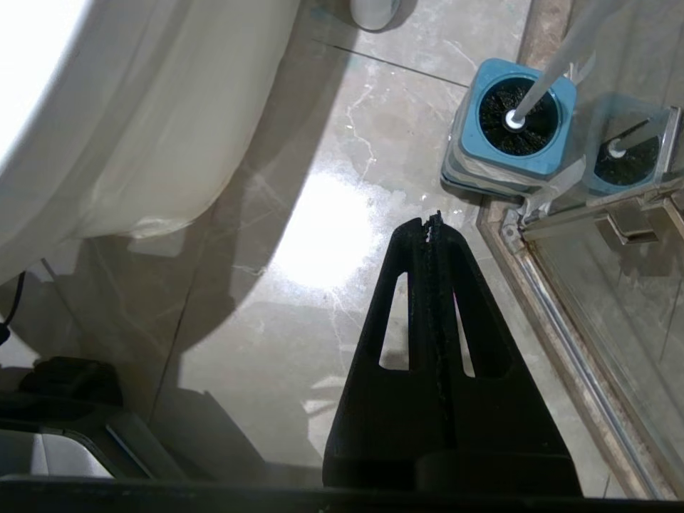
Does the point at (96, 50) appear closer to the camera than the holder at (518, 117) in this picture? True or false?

true

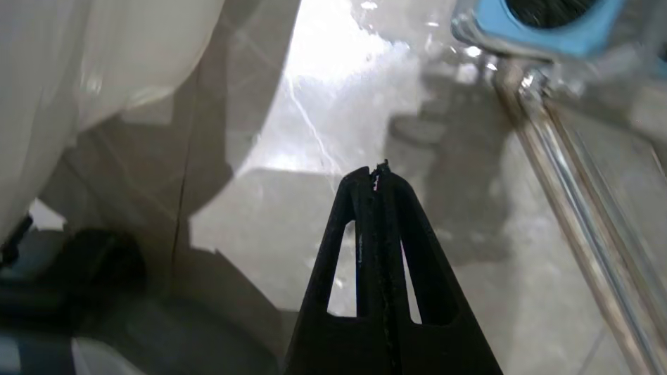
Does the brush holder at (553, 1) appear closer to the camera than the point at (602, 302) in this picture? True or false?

true

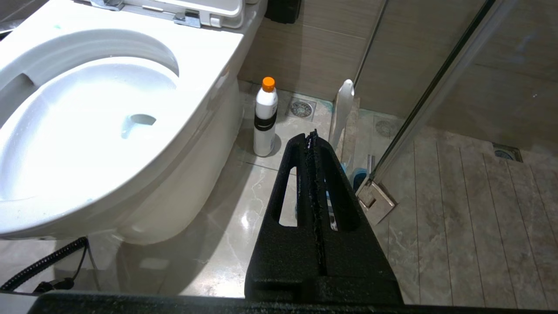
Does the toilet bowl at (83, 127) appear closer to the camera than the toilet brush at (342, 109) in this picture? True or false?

false

